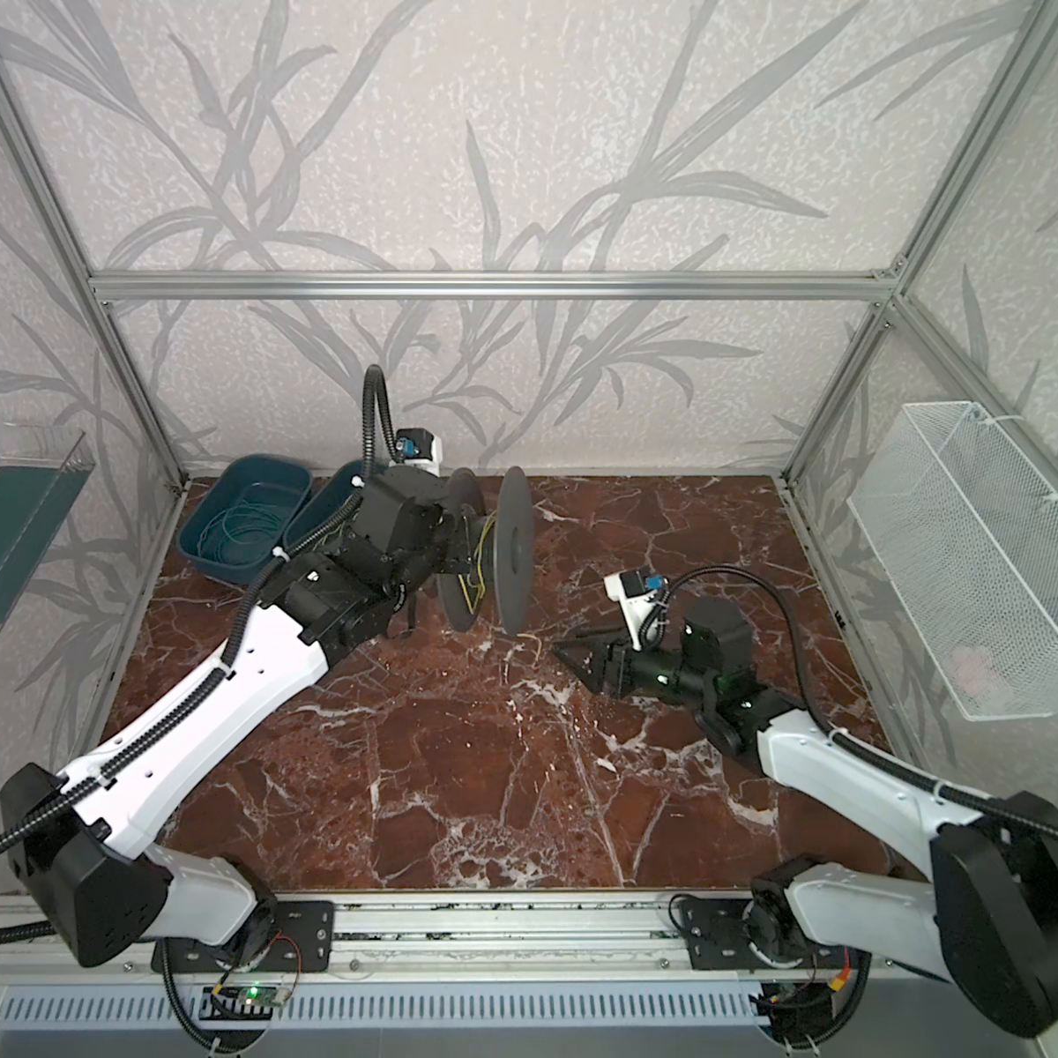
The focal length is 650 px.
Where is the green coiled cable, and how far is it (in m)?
(241, 532), 1.147 m
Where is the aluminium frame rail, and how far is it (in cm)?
(892, 288), 96.2 cm
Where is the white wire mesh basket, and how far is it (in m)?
(1018, 603), 0.640 m
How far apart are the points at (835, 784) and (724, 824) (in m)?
0.340
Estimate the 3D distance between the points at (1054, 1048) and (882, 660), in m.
0.490
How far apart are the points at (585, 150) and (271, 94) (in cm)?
40.2
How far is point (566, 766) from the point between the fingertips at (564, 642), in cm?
18.9
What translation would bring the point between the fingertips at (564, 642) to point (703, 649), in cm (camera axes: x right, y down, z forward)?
11.8, -2.0, -15.6
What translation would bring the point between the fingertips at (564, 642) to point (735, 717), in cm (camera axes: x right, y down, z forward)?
13.5, 4.0, -19.5
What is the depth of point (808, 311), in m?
1.033
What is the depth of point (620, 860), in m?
0.812
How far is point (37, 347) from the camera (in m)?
0.882
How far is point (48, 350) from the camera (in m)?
0.905
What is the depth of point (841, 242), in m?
0.942
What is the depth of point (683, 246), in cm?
94.5
